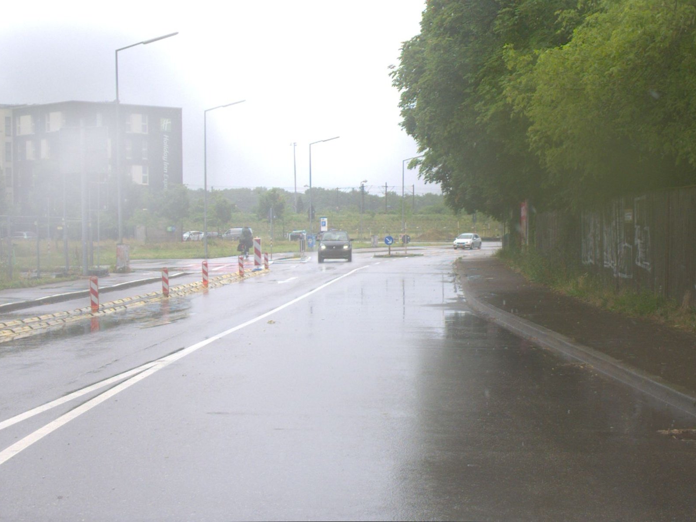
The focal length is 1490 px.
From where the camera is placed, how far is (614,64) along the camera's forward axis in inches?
592

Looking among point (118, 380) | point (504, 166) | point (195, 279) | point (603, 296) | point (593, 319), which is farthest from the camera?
point (195, 279)

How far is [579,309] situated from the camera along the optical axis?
25.6 m

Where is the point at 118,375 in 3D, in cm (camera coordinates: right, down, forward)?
(-241, 119, 1565)

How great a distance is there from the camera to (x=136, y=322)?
28.7 m

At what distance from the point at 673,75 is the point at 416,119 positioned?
70.1 ft

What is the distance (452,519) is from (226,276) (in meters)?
39.8

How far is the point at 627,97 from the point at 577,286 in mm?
17049

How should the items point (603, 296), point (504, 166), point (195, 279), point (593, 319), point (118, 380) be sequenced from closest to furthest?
point (118, 380) → point (593, 319) → point (603, 296) → point (504, 166) → point (195, 279)

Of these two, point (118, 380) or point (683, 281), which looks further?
point (683, 281)

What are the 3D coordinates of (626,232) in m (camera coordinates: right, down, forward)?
(5.43, -0.55, 29.09)

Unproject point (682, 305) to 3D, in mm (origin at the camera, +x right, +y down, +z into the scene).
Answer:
(5243, 690, 23396)

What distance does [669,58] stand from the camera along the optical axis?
48.9 ft

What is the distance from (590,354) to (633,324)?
362cm

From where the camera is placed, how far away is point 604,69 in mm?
15071

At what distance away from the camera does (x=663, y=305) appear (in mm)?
23467

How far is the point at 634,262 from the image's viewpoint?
2794 centimetres

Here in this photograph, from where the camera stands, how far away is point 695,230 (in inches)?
924

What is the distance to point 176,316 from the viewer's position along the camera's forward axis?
117ft

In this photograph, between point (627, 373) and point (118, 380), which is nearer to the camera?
point (118, 380)

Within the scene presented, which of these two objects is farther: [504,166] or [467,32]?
[504,166]

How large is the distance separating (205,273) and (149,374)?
86.8 ft

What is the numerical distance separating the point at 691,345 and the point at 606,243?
580 inches
